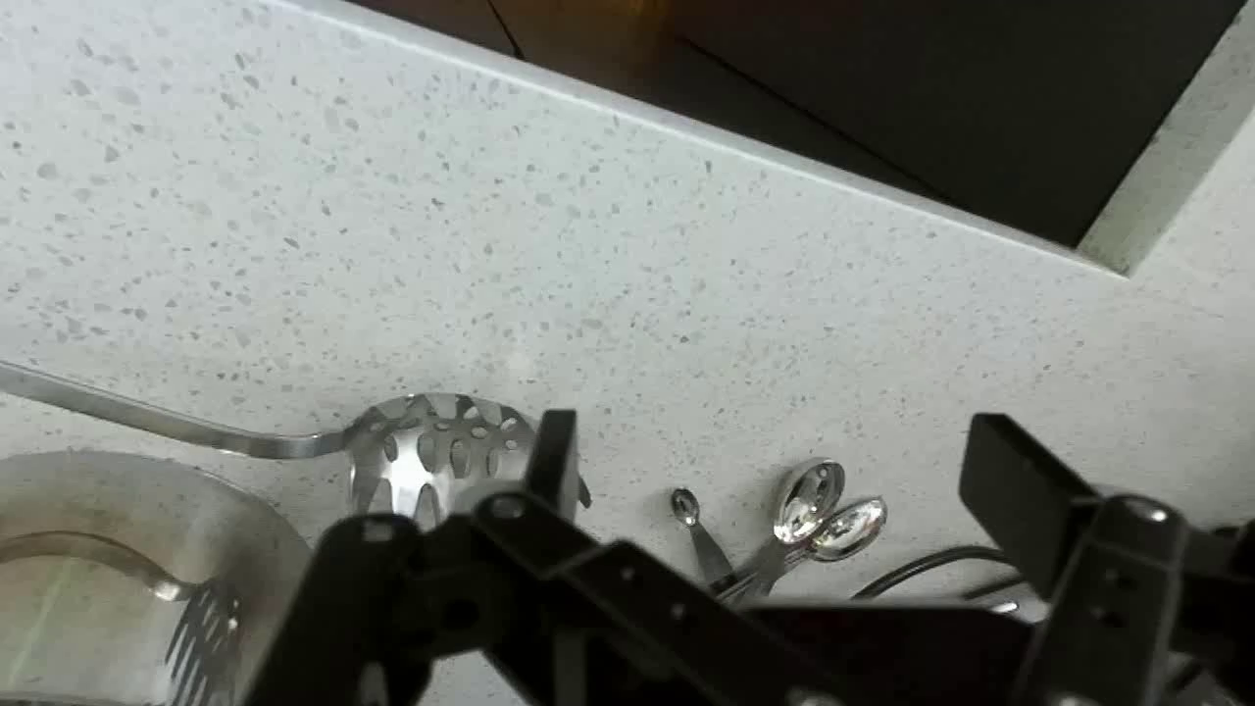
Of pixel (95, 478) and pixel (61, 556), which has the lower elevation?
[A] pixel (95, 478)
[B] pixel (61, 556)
A
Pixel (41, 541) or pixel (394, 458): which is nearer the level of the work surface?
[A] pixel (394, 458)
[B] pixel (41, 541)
A
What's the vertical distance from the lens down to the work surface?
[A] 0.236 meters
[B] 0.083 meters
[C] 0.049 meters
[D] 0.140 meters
A
